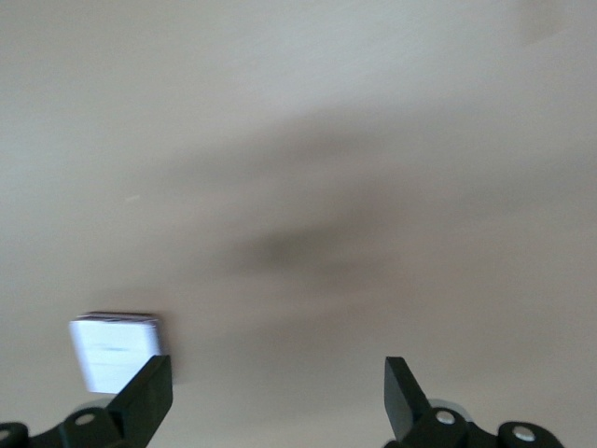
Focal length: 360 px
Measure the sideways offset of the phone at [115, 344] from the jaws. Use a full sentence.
The off-center distance of the phone at [115, 344] from the gripper centerline is 6.4 inches left.
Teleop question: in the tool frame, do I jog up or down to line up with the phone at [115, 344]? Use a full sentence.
In the gripper frame, the vertical direction toward the phone at [115, 344] is down.
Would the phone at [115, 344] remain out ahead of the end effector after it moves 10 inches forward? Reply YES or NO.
NO.
